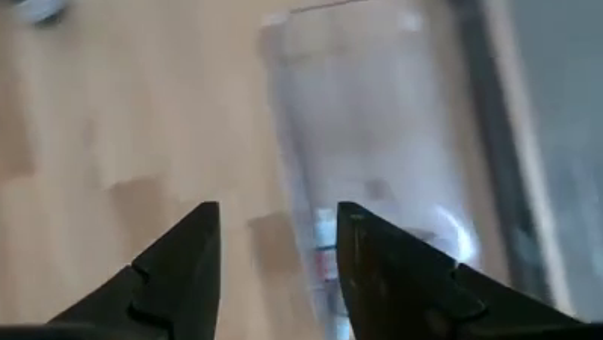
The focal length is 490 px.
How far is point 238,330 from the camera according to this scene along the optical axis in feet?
1.148

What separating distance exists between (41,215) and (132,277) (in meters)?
0.296

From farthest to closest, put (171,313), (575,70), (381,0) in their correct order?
(575,70)
(381,0)
(171,313)

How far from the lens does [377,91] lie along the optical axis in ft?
1.219

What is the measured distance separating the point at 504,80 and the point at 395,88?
0.255 ft

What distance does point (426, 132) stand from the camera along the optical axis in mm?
380

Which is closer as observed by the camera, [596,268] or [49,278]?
[49,278]

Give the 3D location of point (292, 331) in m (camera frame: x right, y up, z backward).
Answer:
(-0.008, -0.114, -0.358)

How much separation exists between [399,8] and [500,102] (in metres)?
0.101

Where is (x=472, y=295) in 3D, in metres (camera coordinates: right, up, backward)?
(0.022, -0.016, -0.069)

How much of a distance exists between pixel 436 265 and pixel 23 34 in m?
0.339

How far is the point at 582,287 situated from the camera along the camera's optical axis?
1.342 ft

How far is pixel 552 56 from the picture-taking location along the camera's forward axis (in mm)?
401

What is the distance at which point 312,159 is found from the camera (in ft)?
1.186

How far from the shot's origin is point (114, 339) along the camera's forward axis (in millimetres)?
40

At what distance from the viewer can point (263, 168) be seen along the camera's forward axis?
13.93 inches

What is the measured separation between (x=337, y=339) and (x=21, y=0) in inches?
12.13

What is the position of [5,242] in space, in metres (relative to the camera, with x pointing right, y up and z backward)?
(-0.204, -0.051, -0.315)

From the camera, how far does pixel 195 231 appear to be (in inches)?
3.43

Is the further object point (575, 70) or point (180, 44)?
point (575, 70)

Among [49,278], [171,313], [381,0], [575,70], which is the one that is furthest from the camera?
[575,70]

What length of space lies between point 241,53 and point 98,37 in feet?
0.336

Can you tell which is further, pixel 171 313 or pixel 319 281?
pixel 319 281
